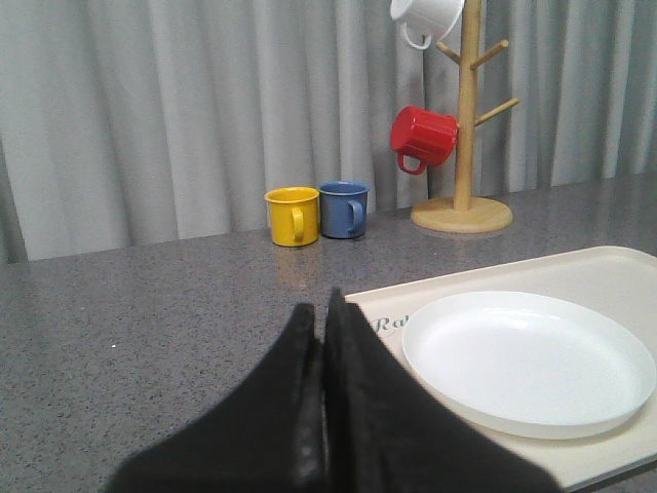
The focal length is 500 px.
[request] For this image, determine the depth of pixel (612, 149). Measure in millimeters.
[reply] That's 934 millimeters.
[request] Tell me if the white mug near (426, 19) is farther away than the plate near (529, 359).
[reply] Yes.
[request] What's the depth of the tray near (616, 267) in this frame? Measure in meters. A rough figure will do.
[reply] Roughly 0.58 meters.
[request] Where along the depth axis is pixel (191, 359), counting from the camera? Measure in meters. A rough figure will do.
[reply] 0.45 meters from the camera.
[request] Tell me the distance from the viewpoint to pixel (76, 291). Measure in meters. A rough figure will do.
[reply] It's 0.60 meters away.
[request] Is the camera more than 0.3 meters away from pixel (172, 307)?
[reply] Yes.
